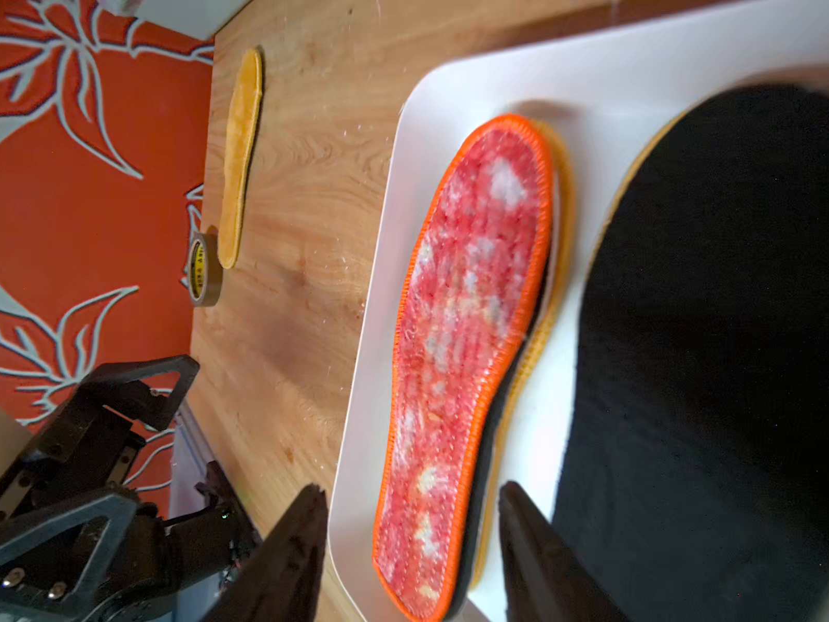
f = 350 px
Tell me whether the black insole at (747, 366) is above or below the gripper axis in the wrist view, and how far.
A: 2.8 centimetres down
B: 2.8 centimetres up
B
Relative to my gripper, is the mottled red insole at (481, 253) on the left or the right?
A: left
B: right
B
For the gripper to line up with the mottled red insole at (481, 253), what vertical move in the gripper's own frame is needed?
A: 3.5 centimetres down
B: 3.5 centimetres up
B
